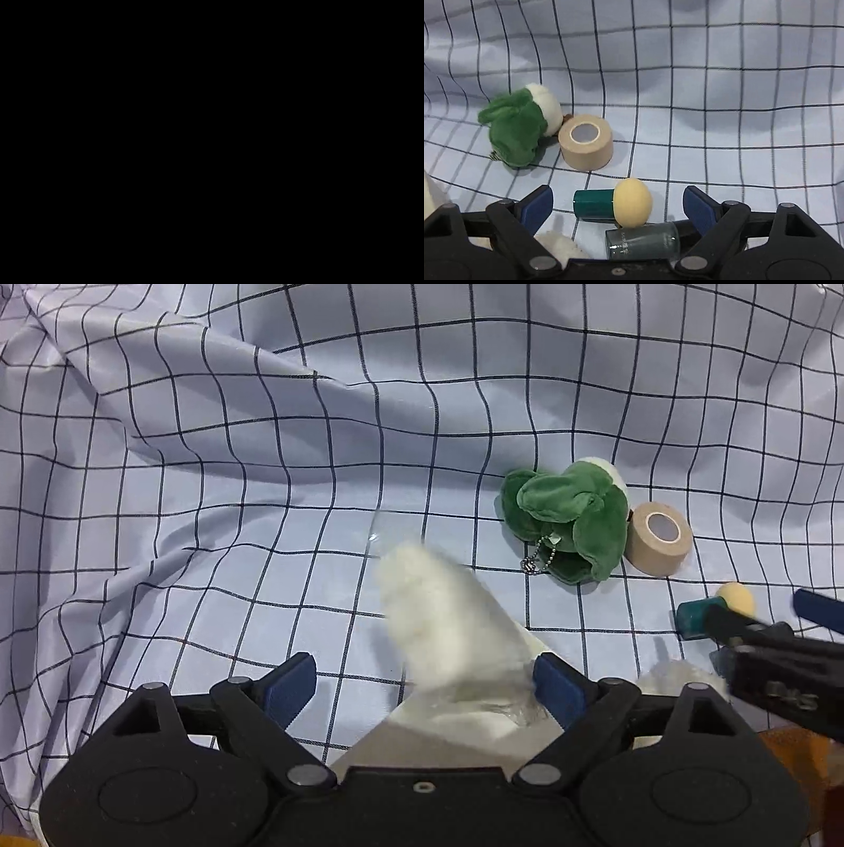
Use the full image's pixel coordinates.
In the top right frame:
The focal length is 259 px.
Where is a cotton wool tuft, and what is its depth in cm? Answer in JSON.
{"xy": [558, 244], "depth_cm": 17.1}
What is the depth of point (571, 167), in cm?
22.2
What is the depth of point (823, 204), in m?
0.173
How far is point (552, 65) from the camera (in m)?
0.225
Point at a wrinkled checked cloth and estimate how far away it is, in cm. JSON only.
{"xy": [717, 37], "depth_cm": 19.3}
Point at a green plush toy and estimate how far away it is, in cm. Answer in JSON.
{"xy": [517, 130], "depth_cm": 18.6}
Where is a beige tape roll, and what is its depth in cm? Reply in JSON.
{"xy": [586, 146], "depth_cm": 20.9}
